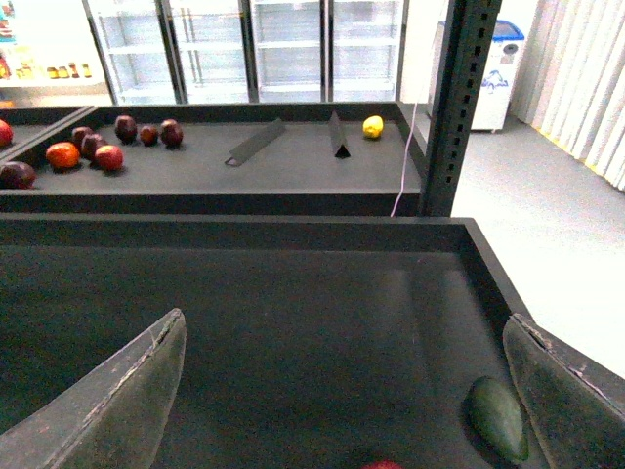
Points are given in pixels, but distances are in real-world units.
pixel x=82, y=397 to pixel x=251, y=389 dist	510 mm
farther item, pixel x=132, y=392 vs pixel x=251, y=389	Pixel x=251, y=389
pixel x=76, y=425 distance from lens	62 mm
sensor-to-pixel x=565, y=393 distance	79 mm
pixel x=82, y=397 depth	68 mm
more distant of pixel x=20, y=150 / pixel x=20, y=388	Pixel x=20, y=150
